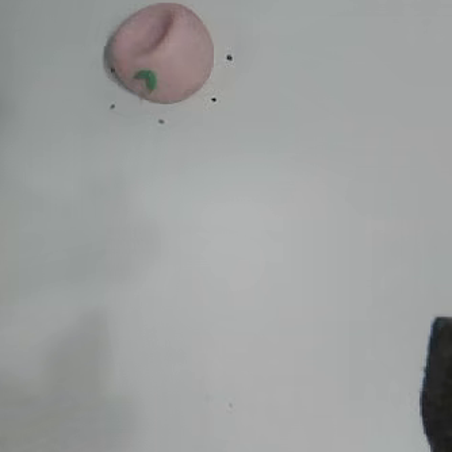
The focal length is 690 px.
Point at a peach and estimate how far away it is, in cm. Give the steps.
Pixel: (160, 52)
Endpoints: (127, 19), (198, 91)
Apparent size = sqrt((198 - 127)^2 + (91 - 19)^2) = 101 px
Actual size ≈ 6.4 cm
Distance = focal length * actual size / apparent size = 690 * 6.4 / 101 = 43.7 cm
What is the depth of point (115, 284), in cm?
40.3
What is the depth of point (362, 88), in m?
0.46
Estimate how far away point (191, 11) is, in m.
0.44
